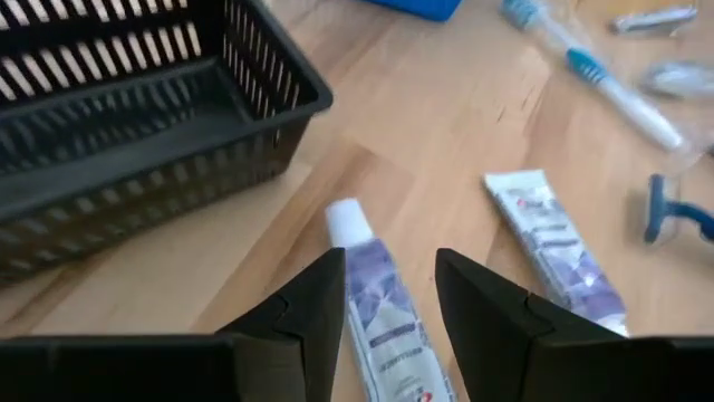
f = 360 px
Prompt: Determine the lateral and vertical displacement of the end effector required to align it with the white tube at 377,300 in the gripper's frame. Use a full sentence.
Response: In the gripper's frame, pointing the fingers straight at the white tube at 377,300 calls for a shift of 0.4 cm to the left and 2.3 cm down.

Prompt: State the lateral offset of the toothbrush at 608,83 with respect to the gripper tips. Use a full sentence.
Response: Lining my fingers up with the toothbrush at 608,83 takes a sideways move of 15.7 cm to the right.

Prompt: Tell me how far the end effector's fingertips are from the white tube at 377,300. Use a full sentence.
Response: The white tube at 377,300 sits 2.8 cm from the gripper's fingertips.

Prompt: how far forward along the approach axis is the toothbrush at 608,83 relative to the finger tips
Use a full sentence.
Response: The approach-axis offset between the TCP and the toothbrush at 608,83 is 15.9 cm.

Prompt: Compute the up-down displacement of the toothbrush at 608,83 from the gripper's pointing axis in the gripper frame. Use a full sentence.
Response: Seen from the wrist camera, the toothbrush at 608,83 sits off the gripper axis vertically, at 5.0 cm up.

